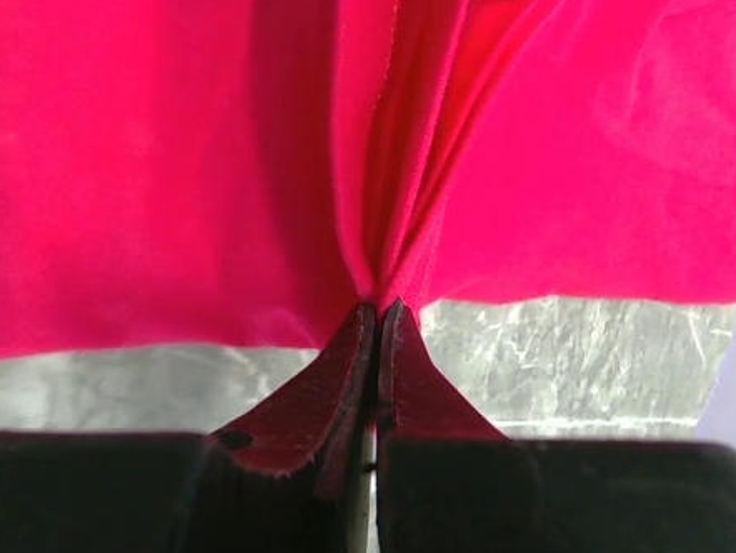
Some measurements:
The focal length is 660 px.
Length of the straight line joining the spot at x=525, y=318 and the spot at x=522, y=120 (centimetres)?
About 10.1 centimetres.
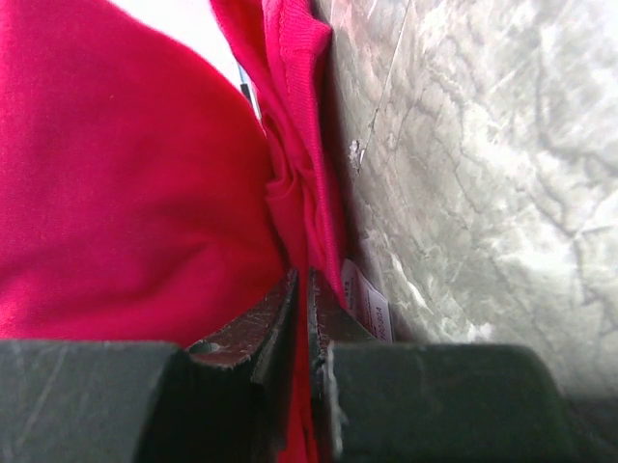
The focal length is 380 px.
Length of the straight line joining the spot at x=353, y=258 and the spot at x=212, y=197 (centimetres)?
About 5.6 centimetres.
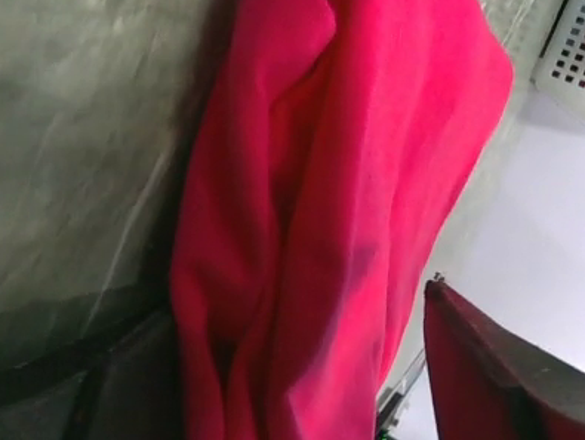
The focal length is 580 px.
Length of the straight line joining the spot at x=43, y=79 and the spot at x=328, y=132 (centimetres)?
About 5.1 centimetres.
